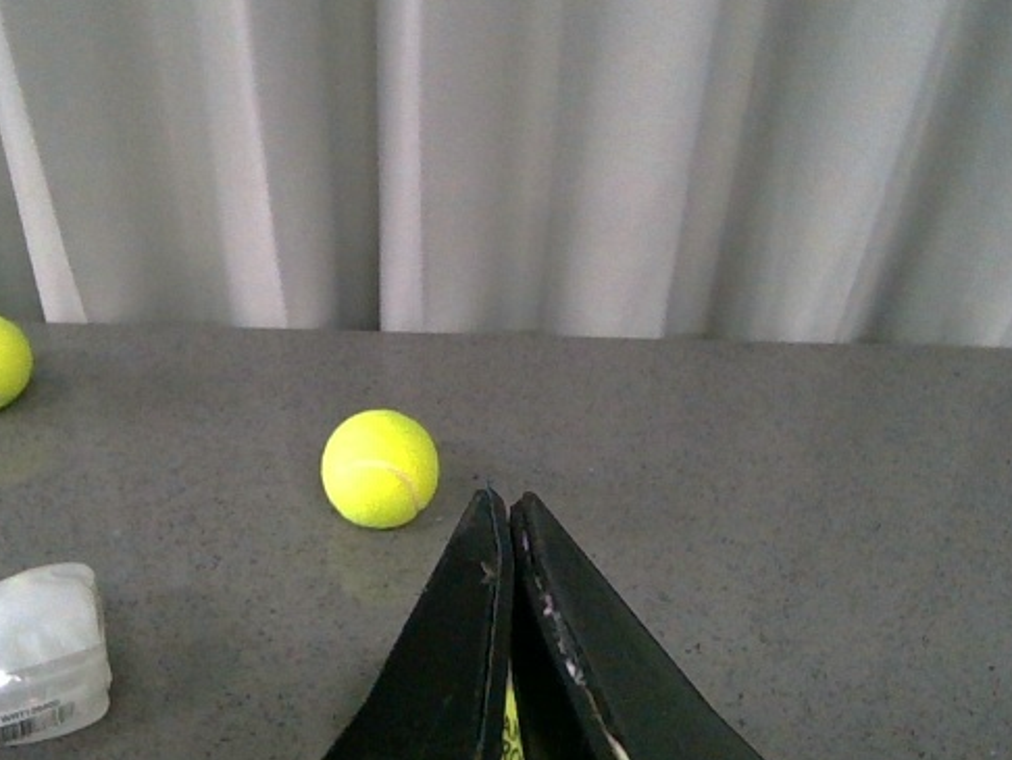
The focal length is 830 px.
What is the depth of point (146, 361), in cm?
64.5
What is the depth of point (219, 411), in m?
0.586
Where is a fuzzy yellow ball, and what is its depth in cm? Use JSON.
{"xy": [380, 459], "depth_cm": 45.1}
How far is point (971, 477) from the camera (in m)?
0.537
